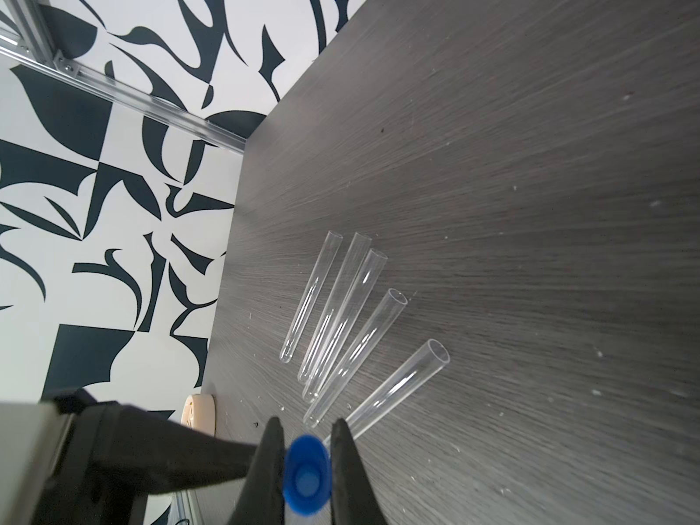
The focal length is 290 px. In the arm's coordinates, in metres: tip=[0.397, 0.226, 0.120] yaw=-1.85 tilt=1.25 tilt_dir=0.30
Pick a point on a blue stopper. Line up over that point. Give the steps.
Blue stopper: at (306, 473)
Spot straight below the gripper: (500, 429)
Offset right in the image ≈ 0.005 m (as if seen from straight overhead; perspective puts the point's pixel left of the landing spot)
Offset up in the image ≈ -0.010 m
Image right, in the arm's axes = (cos(yaw), sin(yaw)) = (cos(-1.85), sin(-1.85)) = (-0.276, -0.961)
Image up, in the arm's axes = (-sin(yaw), cos(yaw)) = (0.961, -0.276)
Move = offset right · image right + offset up · image up = 0.005 · (-0.276, -0.961) + (-0.010) · (0.961, -0.276) = (-0.011, -0.002) m
Goal = tip + move = (0.397, 0.226) + (-0.011, -0.002) = (0.386, 0.224) m
Distance to move = √((-0.011)² + (-0.002)²) = 0.011 m
Lined up to begin with (within 0.02 m)? 0.011 < 0.02, so yes
